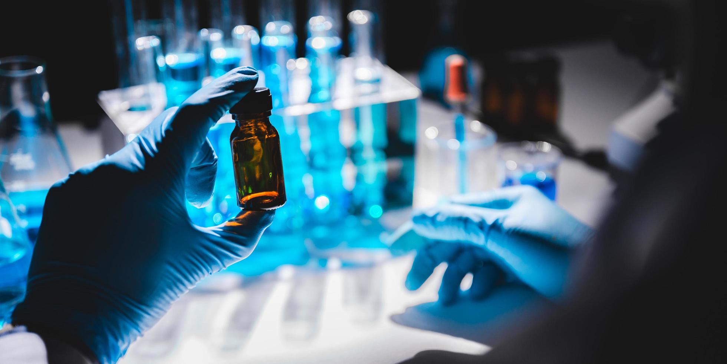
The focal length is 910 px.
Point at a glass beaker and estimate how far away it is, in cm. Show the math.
Pixel: (455, 162)
Edge pixels: (414, 202), (493, 131)
Apparent size = sqrt((493 - 414)^2 + (202 - 131)^2) = 106 px
True size ≈ 8.3 cm
Distance = focal length * true size / apparent size = 910 * 8.3 / 106 = 71.3 cm
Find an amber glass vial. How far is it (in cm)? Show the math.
Pixel: (256, 153)
Edge pixels: (252, 91), (262, 208)
Apparent size = sqrt((262 - 252)^2 + (208 - 91)^2) = 117 px
True size ≈ 6.1 cm
Distance = focal length * true size / apparent size = 910 * 6.1 / 117 = 47.4 cm
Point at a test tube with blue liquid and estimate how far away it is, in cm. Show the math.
Pixel: (367, 117)
Edge pixels: (364, 9), (371, 218)
Apparent size = sqrt((371 - 364)^2 + (218 - 9)^2) = 209 px
True size ≈ 15.3 cm
Distance = focal length * true size / apparent size = 910 * 15.3 / 209 = 66.6 cm
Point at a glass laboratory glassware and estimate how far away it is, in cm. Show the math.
Pixel: (326, 124)
Edge pixels: (320, 15), (330, 222)
Apparent size = sqrt((330 - 320)^2 + (222 - 15)^2) = 207 px
True size ≈ 14.8 cm
Distance = focal length * true size / apparent size = 910 * 14.8 / 207 = 65.1 cm
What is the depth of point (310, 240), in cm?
66.8
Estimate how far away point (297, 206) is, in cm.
66.4
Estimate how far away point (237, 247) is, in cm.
47.3
